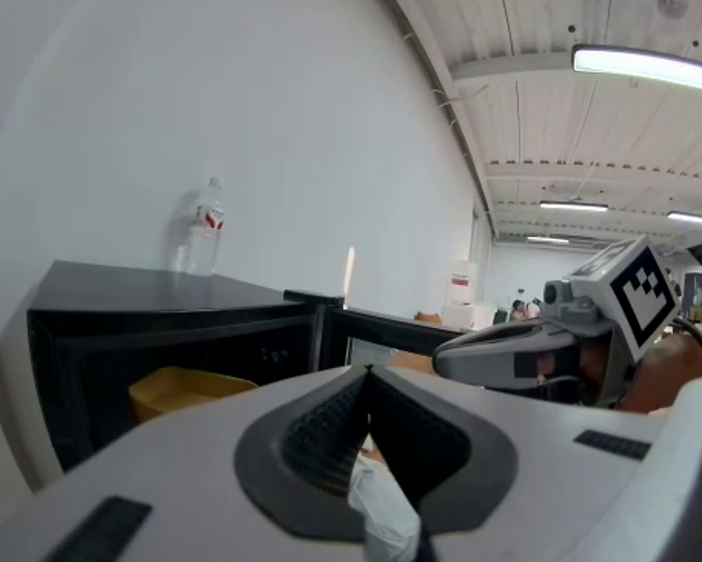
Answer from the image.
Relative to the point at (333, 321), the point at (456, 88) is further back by 1.02 m.
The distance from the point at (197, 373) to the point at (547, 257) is 5.45 m.
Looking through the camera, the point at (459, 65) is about 1.26 m away.
